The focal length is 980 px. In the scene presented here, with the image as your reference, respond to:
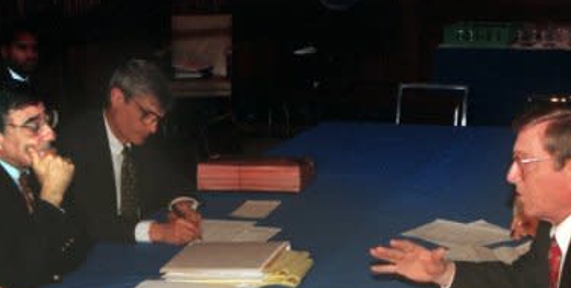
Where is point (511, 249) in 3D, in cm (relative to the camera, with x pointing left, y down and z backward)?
(-75, 35, -325)

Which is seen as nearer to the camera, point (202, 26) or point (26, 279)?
point (26, 279)

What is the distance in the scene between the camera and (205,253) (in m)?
3.05

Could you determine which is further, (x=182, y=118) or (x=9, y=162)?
(x=182, y=118)

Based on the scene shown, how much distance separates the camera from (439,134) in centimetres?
562

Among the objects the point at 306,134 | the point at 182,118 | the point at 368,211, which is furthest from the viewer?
the point at 182,118

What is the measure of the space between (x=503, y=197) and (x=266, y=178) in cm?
100

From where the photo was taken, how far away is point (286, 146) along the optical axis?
17.4 ft

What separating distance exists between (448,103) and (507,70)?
1.44m

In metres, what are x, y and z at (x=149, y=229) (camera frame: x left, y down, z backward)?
(0.48, 0.30, -3.42)

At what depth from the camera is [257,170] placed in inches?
165

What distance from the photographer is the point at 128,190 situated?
13.6ft

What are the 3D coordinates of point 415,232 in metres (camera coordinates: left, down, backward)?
(-0.46, 0.32, -3.48)

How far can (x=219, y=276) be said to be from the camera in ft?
9.45

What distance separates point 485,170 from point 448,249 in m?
1.42

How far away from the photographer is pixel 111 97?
3929 millimetres

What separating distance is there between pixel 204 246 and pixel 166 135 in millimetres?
1830

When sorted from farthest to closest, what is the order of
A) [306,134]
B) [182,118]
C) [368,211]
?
1. [182,118]
2. [306,134]
3. [368,211]

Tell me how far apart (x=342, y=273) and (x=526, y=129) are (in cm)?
71

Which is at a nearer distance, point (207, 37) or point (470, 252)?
point (470, 252)

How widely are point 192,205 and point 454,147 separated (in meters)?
1.91

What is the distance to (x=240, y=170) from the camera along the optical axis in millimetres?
4215

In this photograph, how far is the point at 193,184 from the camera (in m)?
4.64
